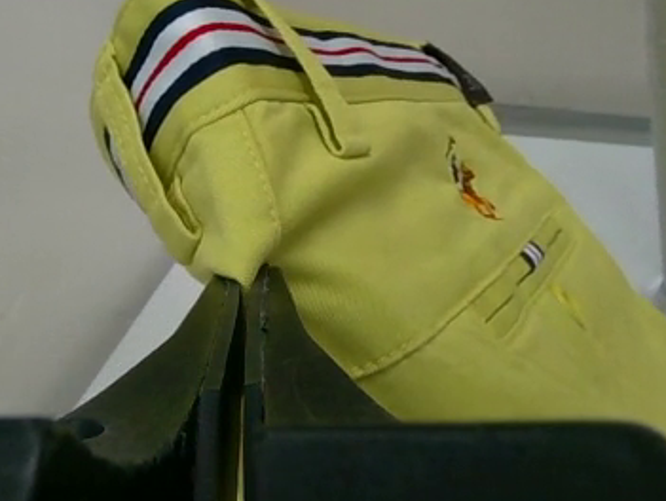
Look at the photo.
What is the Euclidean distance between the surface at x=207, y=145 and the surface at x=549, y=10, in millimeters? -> around 639 millimeters
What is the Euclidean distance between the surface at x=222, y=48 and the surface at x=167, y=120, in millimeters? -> around 20 millimeters
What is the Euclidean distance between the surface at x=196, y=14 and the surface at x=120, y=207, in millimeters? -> around 699 millimeters
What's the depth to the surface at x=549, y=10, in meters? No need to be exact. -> around 0.71 meters
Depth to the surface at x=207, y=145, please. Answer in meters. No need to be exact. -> around 0.15 meters
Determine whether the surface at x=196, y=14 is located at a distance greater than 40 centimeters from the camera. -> no
